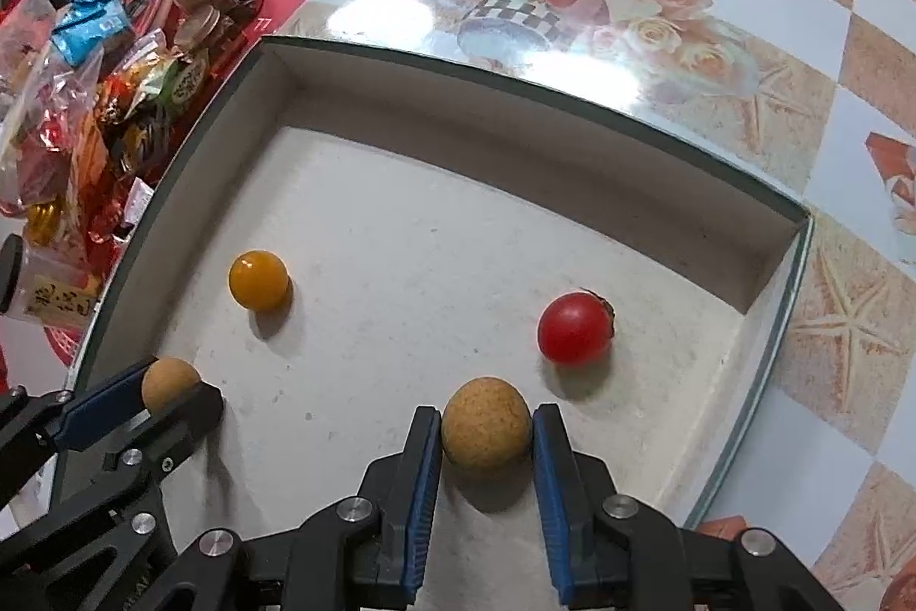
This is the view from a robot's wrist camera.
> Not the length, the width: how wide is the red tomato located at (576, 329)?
Approximately 2.0 cm.
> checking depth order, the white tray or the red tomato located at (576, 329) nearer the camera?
The red tomato.
